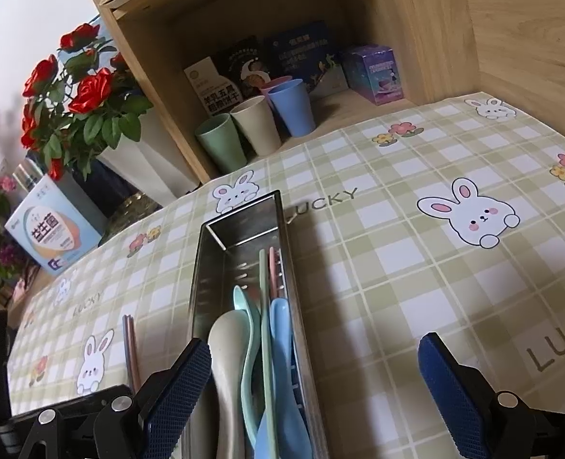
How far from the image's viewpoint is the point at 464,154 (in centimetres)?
30.1

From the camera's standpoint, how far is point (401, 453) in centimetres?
12.6

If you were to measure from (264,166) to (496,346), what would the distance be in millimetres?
404

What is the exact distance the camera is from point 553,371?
0.112m

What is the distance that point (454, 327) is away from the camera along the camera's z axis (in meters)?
0.170

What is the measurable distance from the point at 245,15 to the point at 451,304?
2.520 feet

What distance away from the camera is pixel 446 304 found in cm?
18.5

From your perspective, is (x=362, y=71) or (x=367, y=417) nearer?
(x=367, y=417)

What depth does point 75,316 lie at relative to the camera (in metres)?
0.407

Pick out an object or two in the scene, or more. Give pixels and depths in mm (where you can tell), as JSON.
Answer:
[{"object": "grey spoon", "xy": [225, 378], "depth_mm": 193}, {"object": "blue spoon", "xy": [280, 426], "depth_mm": 149}, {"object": "blue box", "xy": [55, 230]}, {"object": "mint spoon", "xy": [254, 334], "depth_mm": 213}, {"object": "tray", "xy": [202, 282], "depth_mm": 264}]

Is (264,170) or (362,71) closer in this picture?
(264,170)

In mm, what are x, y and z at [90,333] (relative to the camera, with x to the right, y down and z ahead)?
(-286, 140, 348)

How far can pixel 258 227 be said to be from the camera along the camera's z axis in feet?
1.085

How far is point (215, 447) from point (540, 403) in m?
0.220

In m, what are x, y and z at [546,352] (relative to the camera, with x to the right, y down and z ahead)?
(0.172, 0.076, 0.123)

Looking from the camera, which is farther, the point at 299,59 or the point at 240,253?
the point at 299,59

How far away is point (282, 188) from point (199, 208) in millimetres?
144

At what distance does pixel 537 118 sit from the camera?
303 millimetres
